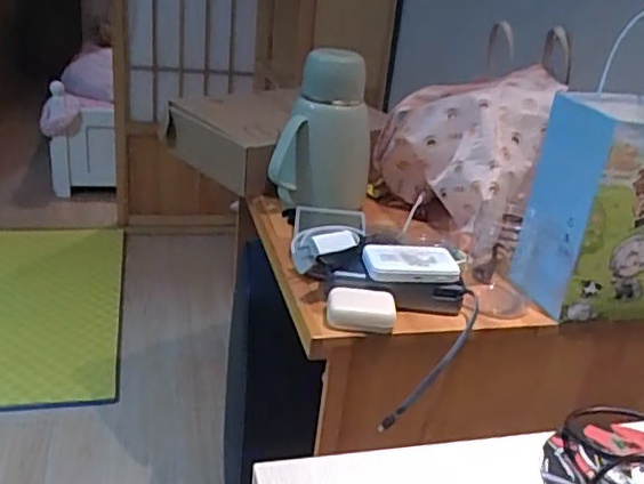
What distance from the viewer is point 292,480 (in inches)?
20.80

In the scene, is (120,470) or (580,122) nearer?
(580,122)

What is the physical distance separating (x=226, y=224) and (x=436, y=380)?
2.050 m

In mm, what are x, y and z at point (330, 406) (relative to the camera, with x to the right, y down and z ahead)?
(10, 189, 751)

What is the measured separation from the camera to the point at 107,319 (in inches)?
84.95

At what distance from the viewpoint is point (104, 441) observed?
1.674 m

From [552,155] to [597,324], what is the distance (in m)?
0.216

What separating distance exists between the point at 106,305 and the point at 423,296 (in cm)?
172.8

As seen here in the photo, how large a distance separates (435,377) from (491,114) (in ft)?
1.395

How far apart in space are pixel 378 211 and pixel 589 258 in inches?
16.21

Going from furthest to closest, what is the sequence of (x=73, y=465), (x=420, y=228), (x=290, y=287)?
(x=73, y=465) → (x=420, y=228) → (x=290, y=287)

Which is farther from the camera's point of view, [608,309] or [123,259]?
[123,259]

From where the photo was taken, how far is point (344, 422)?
759 mm

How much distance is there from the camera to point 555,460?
0.572m

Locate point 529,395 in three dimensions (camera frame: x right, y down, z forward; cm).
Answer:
(26.9, 19.9, 84.9)

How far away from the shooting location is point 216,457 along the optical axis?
163.0 centimetres

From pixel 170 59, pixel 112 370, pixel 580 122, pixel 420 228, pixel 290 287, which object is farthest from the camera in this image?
pixel 170 59

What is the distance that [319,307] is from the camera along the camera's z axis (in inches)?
29.88

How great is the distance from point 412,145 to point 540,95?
20.4cm

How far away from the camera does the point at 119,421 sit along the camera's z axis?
5.731ft

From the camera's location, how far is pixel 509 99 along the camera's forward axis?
0.963m

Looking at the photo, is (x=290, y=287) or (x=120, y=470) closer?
(x=290, y=287)

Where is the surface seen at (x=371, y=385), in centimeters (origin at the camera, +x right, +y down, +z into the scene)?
(5.5, 16.0, 73.0)
